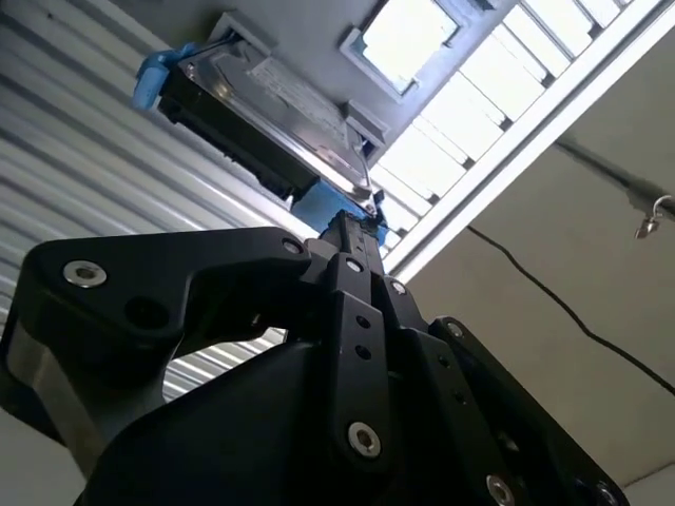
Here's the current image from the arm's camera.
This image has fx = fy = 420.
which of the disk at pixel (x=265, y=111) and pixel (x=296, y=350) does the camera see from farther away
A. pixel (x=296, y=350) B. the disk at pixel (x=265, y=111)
B

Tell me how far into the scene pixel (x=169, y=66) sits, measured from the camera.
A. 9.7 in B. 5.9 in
B

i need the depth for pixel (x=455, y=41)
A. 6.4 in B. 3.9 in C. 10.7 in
C

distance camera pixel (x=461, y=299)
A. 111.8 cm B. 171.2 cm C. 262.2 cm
A

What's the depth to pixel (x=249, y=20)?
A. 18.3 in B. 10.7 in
B

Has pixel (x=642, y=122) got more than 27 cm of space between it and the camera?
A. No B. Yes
B

